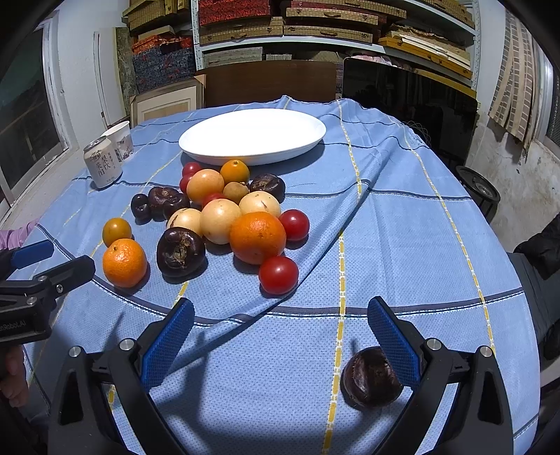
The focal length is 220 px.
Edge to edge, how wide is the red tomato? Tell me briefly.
The red tomato: about 3.0 cm.
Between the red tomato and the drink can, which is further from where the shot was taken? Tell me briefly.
The drink can, by depth.
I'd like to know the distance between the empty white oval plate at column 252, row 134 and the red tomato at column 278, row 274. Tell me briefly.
Best guess: 32.4 cm.
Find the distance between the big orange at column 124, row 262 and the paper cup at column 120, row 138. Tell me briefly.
35.1 cm
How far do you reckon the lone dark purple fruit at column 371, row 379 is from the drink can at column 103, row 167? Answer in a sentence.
I'd say 46.7 cm.
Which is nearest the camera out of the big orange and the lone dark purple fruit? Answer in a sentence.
Pretty sure it's the lone dark purple fruit.
